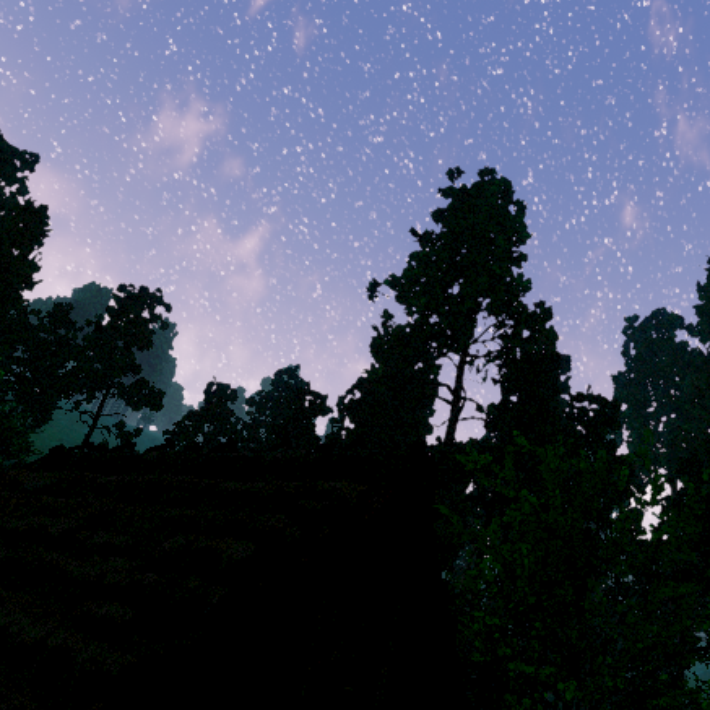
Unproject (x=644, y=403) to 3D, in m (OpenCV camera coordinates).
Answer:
(42.97, 7.16, 72.21)

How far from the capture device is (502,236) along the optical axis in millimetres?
48842

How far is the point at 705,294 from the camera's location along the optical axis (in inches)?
2939

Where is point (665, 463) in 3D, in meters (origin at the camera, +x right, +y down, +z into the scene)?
(42.01, 14.63, 64.87)

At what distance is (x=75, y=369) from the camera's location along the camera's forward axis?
56360 mm

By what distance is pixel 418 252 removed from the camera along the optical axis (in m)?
55.6

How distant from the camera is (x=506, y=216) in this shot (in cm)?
5170

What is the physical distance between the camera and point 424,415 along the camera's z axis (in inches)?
2455

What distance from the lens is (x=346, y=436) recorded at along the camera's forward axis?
60881mm

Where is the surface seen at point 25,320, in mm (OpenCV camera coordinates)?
(-34204, -3285, 59728)

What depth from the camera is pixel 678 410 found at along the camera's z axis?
67.3 metres

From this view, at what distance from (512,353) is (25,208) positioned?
5234 centimetres

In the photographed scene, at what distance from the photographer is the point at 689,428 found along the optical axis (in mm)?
64541
